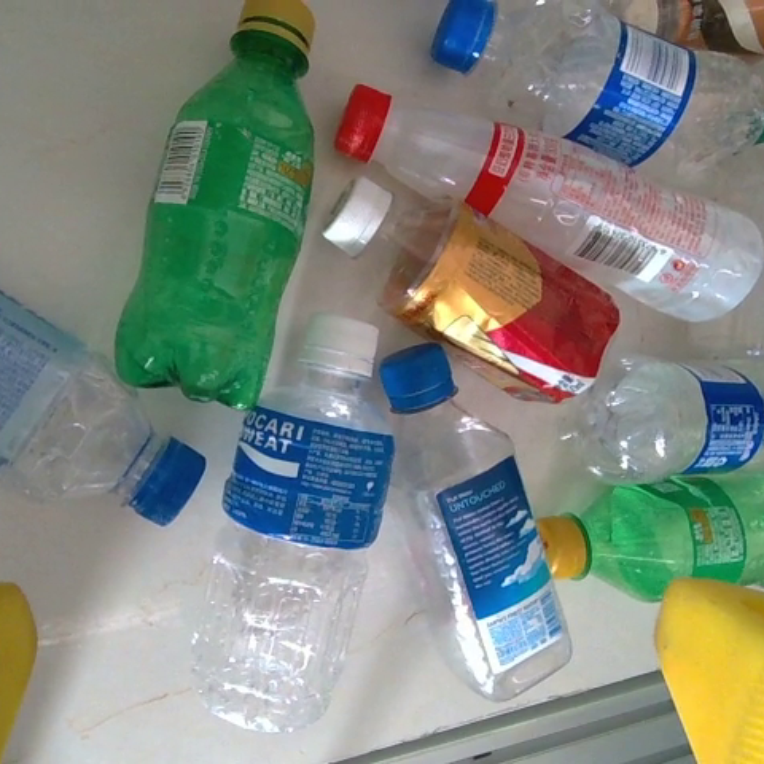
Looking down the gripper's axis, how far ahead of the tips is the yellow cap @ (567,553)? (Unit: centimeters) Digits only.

16.3

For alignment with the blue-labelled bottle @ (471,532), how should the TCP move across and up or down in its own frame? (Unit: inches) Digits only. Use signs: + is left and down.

(-2.2, 3.8)

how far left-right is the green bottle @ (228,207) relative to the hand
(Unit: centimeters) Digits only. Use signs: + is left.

4.0

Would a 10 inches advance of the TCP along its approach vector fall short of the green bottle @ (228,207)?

No.

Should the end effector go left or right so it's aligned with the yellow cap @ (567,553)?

right

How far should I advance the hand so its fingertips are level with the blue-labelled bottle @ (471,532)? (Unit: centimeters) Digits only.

13.8

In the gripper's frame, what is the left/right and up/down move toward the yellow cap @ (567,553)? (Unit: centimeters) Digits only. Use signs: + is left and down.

(-10.8, 13.0)

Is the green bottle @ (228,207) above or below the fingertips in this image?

Above.

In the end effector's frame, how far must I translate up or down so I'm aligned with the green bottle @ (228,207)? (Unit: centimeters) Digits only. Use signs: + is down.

-3.2

